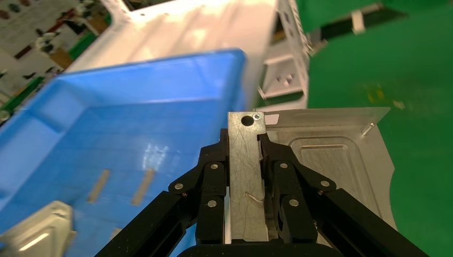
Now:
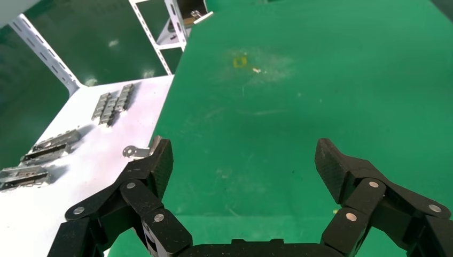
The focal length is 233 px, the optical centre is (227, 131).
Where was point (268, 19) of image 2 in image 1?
[396, 42]
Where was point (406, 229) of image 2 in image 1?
on the gripper
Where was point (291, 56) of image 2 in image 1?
[440, 85]
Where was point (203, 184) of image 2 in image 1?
hidden
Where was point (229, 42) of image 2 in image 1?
[356, 73]
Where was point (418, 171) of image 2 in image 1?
out of view
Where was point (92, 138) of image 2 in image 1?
hidden
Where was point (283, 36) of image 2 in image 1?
[422, 60]
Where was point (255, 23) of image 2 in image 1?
[380, 49]
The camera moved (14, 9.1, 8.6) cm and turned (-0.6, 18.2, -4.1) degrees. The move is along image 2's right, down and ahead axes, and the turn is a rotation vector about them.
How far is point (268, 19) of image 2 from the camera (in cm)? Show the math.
Match in image 1: (396, 42)
Lens distortion: small
With the camera's turn undone = (396, 42) rotated by (0.6, -18.2, 4.1) degrees = (307, 61)
Shift in y = 61 - 19 = 42 px
Pixels from centre = 61 - 131 = -70 px
Depth = (focal length * move down - pixels from centre * move ahead) / shift = (233 * 9.1 - (-70) * 8.6) / 42 = (2120.3 - (-602)) / 42 = 2722.3 / 42 = 64.8 cm
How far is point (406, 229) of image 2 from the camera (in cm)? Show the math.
Match in image 1: it moves with the camera, so can't triangulate
Estimated depth ~ 9.8 cm
